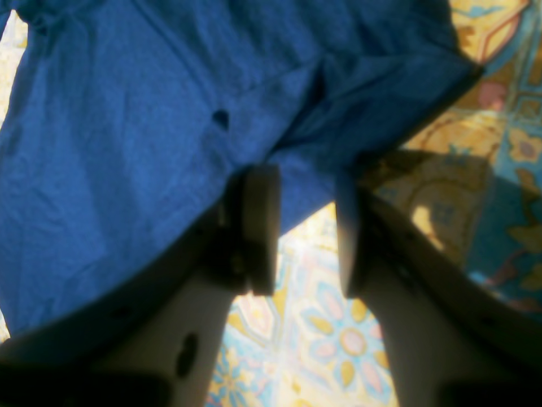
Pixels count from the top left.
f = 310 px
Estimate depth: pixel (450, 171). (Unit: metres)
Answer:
0.138 metres
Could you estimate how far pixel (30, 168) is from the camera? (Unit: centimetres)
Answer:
39.6 centimetres
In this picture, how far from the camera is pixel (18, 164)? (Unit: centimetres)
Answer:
41.4 centimetres
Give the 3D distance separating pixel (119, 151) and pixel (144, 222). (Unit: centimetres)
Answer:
6.6 centimetres
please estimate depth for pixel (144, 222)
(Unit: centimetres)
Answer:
27.8 centimetres
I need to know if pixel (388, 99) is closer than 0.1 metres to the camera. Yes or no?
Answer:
no
